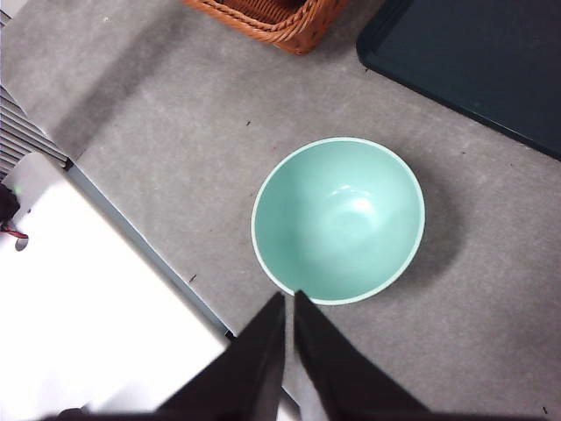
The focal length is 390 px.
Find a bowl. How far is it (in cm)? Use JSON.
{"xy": [339, 220], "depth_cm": 32.4}
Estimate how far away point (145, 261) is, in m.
0.381
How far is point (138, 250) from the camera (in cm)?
38.9
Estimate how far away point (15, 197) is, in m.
0.471
